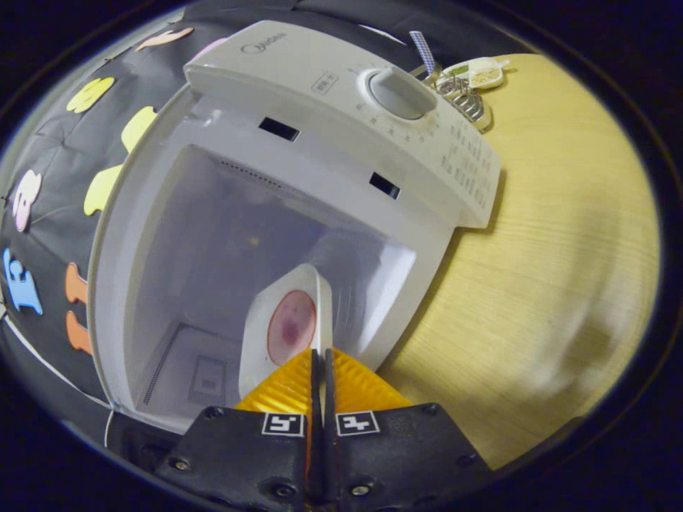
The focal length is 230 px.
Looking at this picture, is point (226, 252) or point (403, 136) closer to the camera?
point (403, 136)

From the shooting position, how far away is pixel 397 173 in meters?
0.13

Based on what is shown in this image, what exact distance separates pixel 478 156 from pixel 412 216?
0.08 metres

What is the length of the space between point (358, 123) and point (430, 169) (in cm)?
5.0

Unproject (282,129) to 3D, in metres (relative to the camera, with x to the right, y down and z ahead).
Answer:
(-0.032, -0.084, 0.112)

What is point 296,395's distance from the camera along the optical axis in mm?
84

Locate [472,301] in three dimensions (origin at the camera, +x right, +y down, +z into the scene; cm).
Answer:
(10.8, 4.0, 16.2)

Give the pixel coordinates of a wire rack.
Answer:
(461,89)

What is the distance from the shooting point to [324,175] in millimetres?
128

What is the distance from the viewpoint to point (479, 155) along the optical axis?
13.8cm

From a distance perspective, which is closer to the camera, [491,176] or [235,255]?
[491,176]

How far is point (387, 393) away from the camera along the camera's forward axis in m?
0.09

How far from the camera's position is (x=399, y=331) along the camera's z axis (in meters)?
0.18

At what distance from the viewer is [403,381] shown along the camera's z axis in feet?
0.57

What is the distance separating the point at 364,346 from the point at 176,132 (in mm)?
211

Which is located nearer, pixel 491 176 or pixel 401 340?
pixel 491 176

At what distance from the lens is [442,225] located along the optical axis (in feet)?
0.57

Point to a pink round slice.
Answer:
(291, 327)

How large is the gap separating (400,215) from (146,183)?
16.0 centimetres
